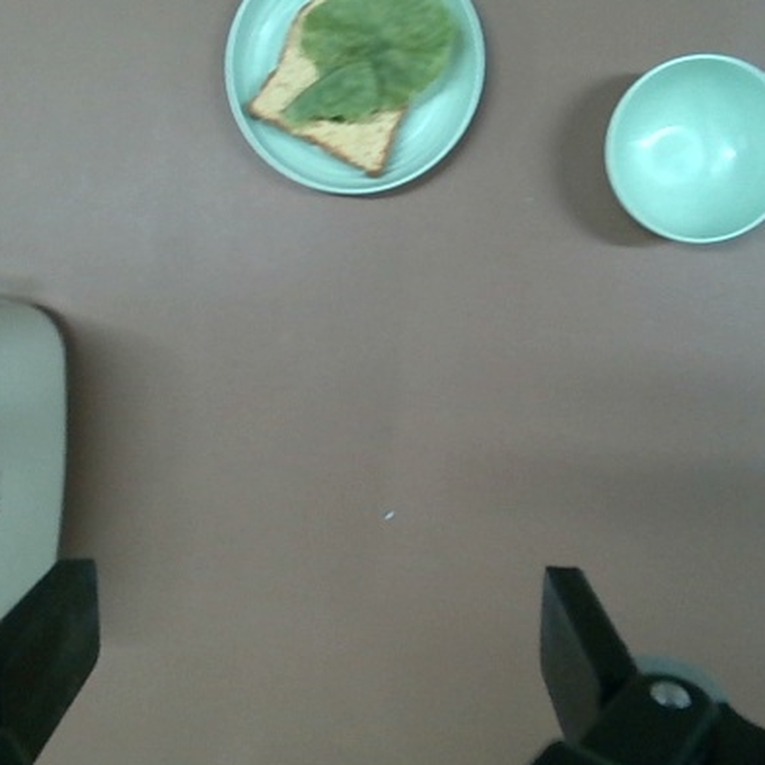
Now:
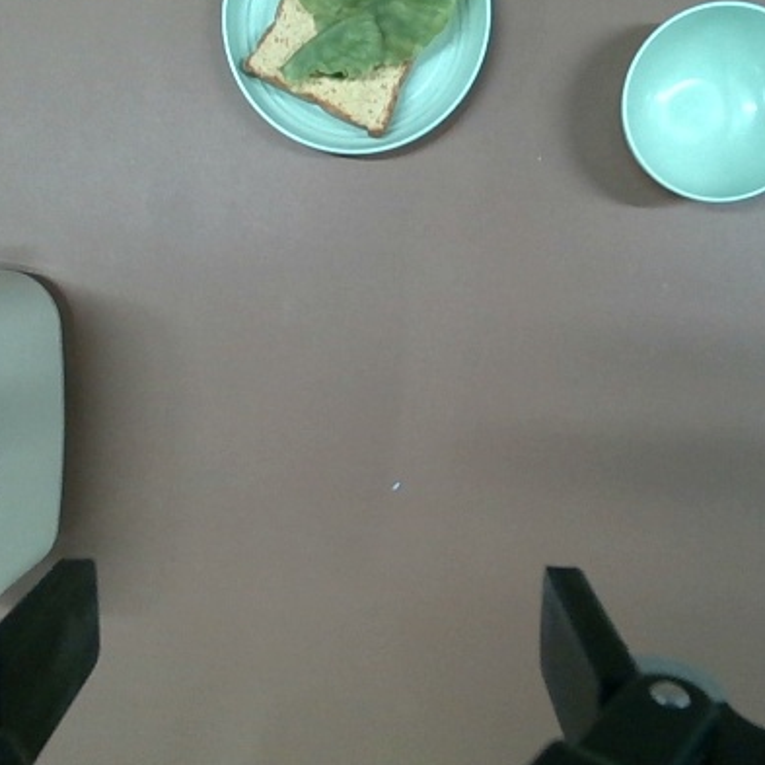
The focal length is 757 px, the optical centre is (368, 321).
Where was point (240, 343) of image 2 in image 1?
[239, 374]
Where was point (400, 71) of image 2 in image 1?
[396, 115]
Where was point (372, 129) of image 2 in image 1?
[369, 170]
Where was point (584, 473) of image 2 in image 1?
[573, 504]
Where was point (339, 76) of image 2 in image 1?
[338, 120]
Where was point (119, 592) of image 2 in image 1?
[115, 620]
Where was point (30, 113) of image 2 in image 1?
[39, 151]
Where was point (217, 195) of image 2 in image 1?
[218, 231]
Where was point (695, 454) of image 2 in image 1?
[681, 485]
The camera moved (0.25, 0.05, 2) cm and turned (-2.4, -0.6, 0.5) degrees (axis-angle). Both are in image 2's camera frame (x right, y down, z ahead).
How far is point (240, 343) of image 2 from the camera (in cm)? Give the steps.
Same point in image 1: (239, 374)
Lens distortion: small
With the camera's turn undone = (239, 374) rotated by (2.4, 0.6, -0.5) degrees = (248, 343)
Disparity in x = 248 - 240 = 8 px, too small to triangulate
Estimated depth ~ 60.9 cm
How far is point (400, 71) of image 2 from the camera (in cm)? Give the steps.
Same point in image 1: (396, 115)
Lens distortion: small
With the camera's turn undone = (396, 115) rotated by (2.4, 0.6, -0.5) degrees = (402, 80)
Disparity in y = 80 - 71 = 9 px, too small to triangulate
Estimated depth ~ 55.7 cm
